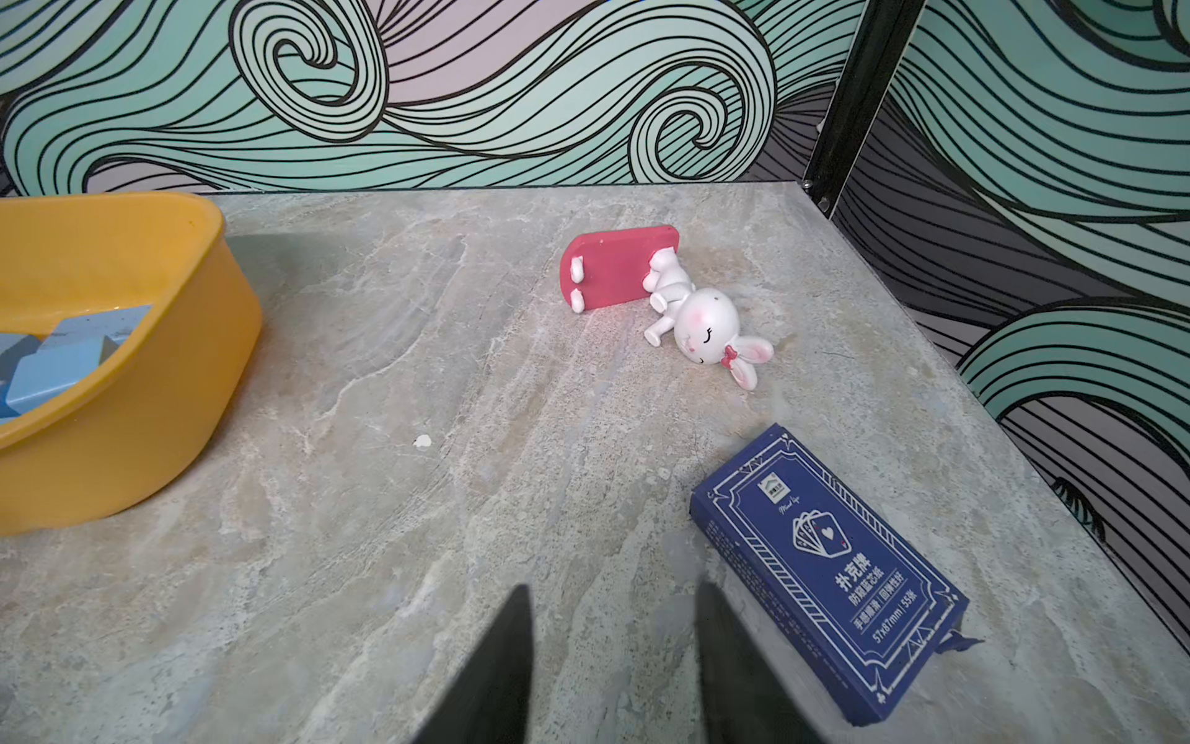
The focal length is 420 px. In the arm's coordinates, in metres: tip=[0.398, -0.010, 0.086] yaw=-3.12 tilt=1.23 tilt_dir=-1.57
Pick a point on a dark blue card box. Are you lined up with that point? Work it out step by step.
Dark blue card box: at (865, 608)
Going straight down, the gripper lands at: (591, 679)
Gap right in the image ≈ 0.102 m
Gap up in the image ≈ 0.020 m
Image right, in the arm's axes = (cos(yaw), sin(yaw)) = (cos(-3.12), sin(-3.12)) = (-1.000, -0.022)
Image up, in the arm's axes = (-sin(yaw), cos(yaw)) = (0.022, -1.000)
Move = gap right · image right + gap up · image up = 0.102 · (-1.000, -0.022) + 0.020 · (0.022, -1.000) = (-0.102, -0.022) m
Goal = tip + move = (0.398, -0.010) + (-0.102, -0.022) = (0.296, -0.032) m
Distance to move = √((-0.102)² + (-0.022)²) = 0.104 m
Lined up (within 0.02 m)? 0.104 ≥ 0.02, so no
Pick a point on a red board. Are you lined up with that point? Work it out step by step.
Red board: at (617, 252)
Going straight down, the gripper lands at: (591, 679)
Gap right in the image ≈ 0.007 m
Gap up in the image ≈ 0.200 m
Image right, in the arm's axes = (cos(yaw), sin(yaw)) = (cos(-3.12), sin(-3.12)) = (-1.000, -0.022)
Image up, in the arm's axes = (-sin(yaw), cos(yaw)) = (0.022, -1.000)
Move = gap right · image right + gap up · image up = 0.007 · (-1.000, -0.022) + 0.200 · (0.022, -1.000) = (-0.003, -0.200) m
Goal = tip + move = (0.398, -0.010) + (-0.003, -0.200) = (0.395, -0.210) m
Distance to move = √((-0.003)² + (-0.200)²) = 0.200 m
Lined up (within 0.02 m)? 0.200 ≥ 0.02, so no
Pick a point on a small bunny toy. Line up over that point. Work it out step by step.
Small bunny toy: at (700, 316)
Going straight down, the gripper lands at: (591, 679)
Gap right in the image ≈ 0.056 m
Gap up in the image ≈ 0.159 m
Image right, in the arm's axes = (cos(yaw), sin(yaw)) = (cos(-3.12), sin(-3.12)) = (-1.000, -0.022)
Image up, in the arm's axes = (-sin(yaw), cos(yaw)) = (0.022, -1.000)
Move = gap right · image right + gap up · image up = 0.056 · (-1.000, -0.022) + 0.159 · (0.022, -1.000) = (-0.053, -0.160) m
Goal = tip + move = (0.398, -0.010) + (-0.053, -0.160) = (0.345, -0.170) m
Distance to move = √((-0.053)² + (-0.160)²) = 0.169 m
Lined up before moving (within 0.02 m)? 0.169 ≥ 0.02, so no
